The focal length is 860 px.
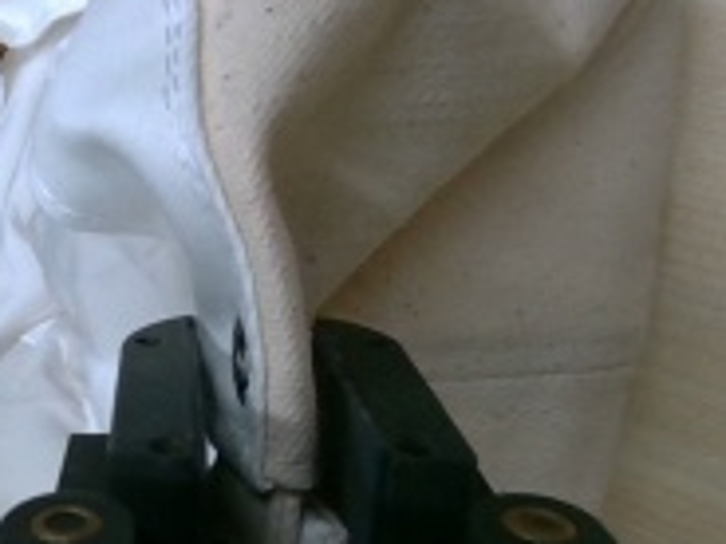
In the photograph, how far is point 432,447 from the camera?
0.08 meters

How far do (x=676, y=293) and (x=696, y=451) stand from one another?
2.7 cm

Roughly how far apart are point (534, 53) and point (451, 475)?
0.200 feet

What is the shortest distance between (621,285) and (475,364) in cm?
2.8

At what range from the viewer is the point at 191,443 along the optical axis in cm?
7.4

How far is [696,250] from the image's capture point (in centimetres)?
16.5

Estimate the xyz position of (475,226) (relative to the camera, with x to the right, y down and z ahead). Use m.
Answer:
(0.016, -0.006, 0.132)

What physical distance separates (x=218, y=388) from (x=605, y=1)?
7.5 centimetres

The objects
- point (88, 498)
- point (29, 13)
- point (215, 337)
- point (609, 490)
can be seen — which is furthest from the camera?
point (29, 13)

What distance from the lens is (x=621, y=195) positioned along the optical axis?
0.472 ft

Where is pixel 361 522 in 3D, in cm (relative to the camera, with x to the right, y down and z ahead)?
(0.0, 2.3, 7.9)

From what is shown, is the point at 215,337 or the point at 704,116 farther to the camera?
the point at 704,116

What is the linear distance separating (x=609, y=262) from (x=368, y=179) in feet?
0.16

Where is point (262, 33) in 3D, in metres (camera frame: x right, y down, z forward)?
(-0.011, -0.025, 0.093)

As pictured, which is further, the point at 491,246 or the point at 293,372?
the point at 491,246

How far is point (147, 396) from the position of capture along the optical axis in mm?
82

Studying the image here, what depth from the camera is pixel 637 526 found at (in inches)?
6.28

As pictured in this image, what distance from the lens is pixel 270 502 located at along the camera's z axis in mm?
84

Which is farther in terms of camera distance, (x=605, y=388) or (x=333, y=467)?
(x=605, y=388)

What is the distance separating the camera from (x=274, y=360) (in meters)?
0.09

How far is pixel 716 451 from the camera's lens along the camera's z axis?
0.518 ft

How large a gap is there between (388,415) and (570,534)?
18mm

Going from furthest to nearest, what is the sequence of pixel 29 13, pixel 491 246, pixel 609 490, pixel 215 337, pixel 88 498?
pixel 29 13
pixel 609 490
pixel 491 246
pixel 215 337
pixel 88 498
